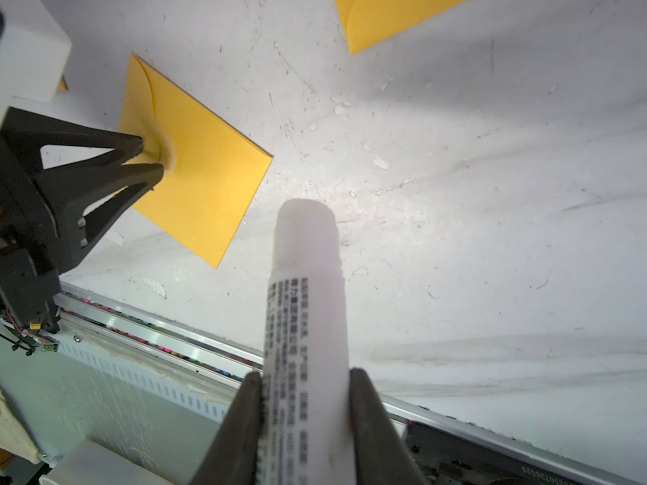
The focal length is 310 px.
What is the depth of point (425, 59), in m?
0.15
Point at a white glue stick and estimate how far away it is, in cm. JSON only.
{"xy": [306, 438], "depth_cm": 6.9}
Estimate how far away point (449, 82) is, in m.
0.15
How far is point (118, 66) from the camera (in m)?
0.20
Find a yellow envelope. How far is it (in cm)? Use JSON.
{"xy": [214, 163], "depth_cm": 21.3}
